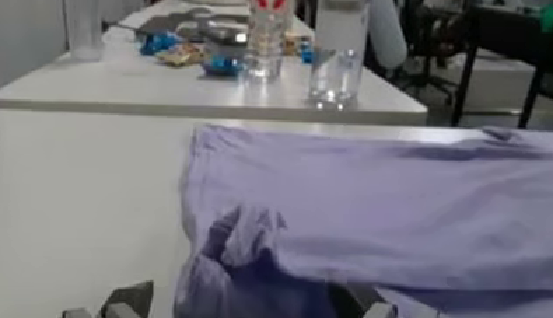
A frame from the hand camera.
the shirt near (437,217) to the point at (496,24) dist: 275.8 centimetres
distance from camera to the point at (112,74): 72.0 centimetres
depth at the shirt near (437,217): 35.1 centimetres
larger camera distance the point at (525,11) or the point at (156,167): the point at (525,11)
farther object (the point at (388,105) | the point at (496,24)): the point at (496,24)
